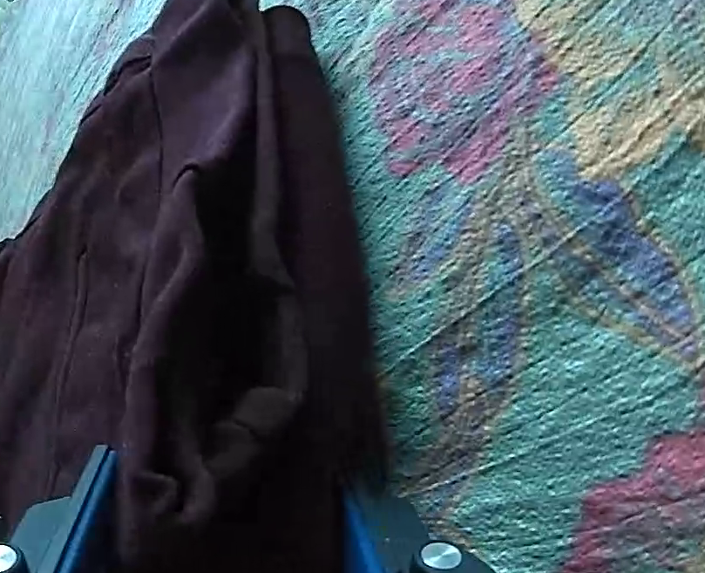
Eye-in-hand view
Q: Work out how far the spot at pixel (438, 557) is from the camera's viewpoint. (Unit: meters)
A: roughly 0.077 meters
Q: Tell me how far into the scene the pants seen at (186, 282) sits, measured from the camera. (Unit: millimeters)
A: roughly 102 millimeters
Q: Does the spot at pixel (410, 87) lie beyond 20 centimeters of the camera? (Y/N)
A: N
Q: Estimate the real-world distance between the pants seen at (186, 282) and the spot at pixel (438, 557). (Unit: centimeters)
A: roughly 7.0 centimeters
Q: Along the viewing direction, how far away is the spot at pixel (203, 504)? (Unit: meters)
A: roughly 0.089 meters
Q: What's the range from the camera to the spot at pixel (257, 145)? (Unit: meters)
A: roughly 0.121 meters
